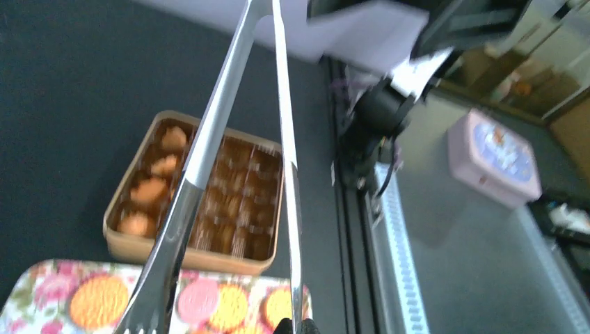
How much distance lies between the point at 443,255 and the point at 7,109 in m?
0.67

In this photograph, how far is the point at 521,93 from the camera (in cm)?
307.2

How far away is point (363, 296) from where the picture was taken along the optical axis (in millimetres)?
413

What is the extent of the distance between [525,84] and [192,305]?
147.66 inches

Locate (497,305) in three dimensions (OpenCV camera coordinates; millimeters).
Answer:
(328, 223, 492)

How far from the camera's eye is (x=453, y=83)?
2.92m

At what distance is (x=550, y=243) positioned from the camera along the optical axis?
0.65 m

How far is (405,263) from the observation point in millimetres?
472

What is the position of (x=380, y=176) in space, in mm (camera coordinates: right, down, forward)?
(157, 13, 570)

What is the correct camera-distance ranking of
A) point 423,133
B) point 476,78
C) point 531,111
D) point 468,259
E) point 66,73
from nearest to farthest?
1. point 66,73
2. point 468,259
3. point 423,133
4. point 476,78
5. point 531,111

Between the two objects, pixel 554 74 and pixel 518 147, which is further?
pixel 554 74

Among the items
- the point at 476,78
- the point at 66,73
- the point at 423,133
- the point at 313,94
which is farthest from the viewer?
the point at 476,78

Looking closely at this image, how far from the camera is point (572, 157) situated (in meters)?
2.82

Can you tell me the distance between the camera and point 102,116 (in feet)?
1.40

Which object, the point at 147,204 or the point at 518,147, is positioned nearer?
the point at 147,204

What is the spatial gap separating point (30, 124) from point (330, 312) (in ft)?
1.48

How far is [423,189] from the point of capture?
0.59 meters

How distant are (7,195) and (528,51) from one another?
3574 mm

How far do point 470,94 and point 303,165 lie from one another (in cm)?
312.2

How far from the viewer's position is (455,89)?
2.94 metres

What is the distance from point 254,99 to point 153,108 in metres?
0.18

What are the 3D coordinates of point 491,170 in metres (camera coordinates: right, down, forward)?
(0.403, 0.002, 0.625)

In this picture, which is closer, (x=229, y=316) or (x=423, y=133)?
(x=229, y=316)
